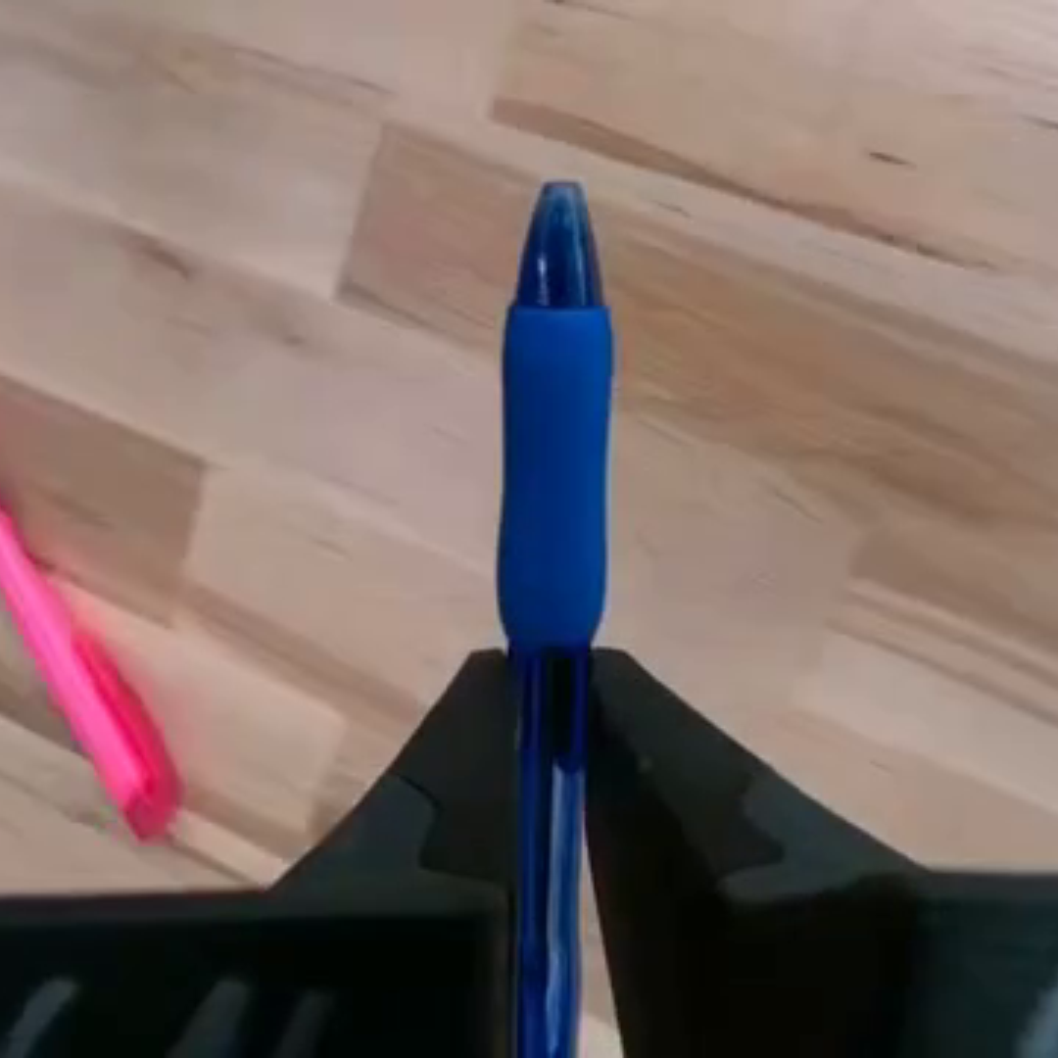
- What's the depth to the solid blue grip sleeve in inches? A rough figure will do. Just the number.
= 4
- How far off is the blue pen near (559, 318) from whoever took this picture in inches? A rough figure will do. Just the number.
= 3
